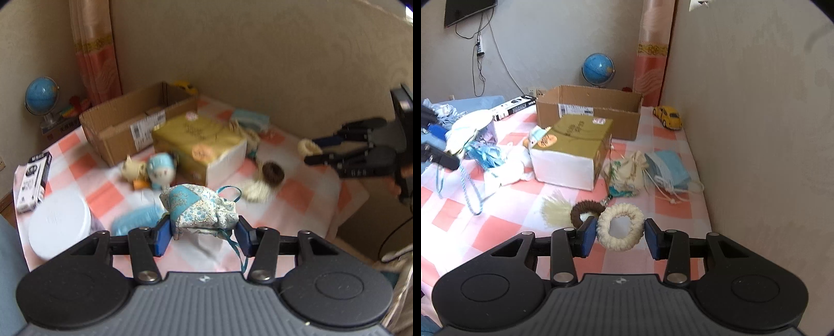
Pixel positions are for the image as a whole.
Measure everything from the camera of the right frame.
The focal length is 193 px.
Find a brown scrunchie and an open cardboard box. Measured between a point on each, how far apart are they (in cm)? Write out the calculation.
Brown scrunchie: at (585, 210), depth ≈ 23.0 cm
Open cardboard box: at (588, 108), depth ≈ 36.0 cm
Gap across the image ≈ 17.8 cm
Depth gap = 36.0 - 23.0 = 13.0 cm
Distance = sqrt(gap across the image^2 + depth gap^2) = sqrt(17.8^2 + 13.0^2) = 22.0 cm
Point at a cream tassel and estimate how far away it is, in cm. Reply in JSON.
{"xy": [555, 210], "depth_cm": 23.9}
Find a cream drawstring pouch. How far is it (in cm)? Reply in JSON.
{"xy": [627, 173], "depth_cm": 27.4}
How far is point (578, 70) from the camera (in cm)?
121.6
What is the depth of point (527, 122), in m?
0.441
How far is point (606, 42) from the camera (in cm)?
107.5
